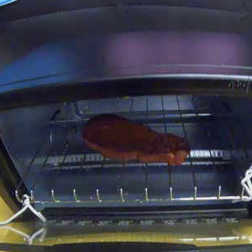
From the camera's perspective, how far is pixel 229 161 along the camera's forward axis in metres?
0.31

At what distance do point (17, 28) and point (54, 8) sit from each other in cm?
10.4

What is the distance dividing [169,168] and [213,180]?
0.06 meters

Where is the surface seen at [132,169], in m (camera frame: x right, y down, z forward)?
(0.008, 0.062, 0.331)

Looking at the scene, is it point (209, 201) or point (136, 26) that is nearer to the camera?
point (209, 201)

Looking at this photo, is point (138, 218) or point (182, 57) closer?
point (182, 57)

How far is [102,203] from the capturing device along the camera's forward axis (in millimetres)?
284

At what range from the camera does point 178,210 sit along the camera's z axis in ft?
0.82

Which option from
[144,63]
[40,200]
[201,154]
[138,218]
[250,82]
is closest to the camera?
[250,82]

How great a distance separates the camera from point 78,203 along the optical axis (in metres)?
0.29

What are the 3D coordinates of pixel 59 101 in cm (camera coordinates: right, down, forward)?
(-4.4, -2.1, 18.0)

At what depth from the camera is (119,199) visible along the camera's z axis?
0.29m

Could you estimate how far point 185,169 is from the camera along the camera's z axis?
1.046 feet

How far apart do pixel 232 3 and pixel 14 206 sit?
683mm

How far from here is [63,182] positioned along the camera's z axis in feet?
1.07

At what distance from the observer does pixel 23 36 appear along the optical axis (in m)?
0.62

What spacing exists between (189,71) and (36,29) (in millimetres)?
569
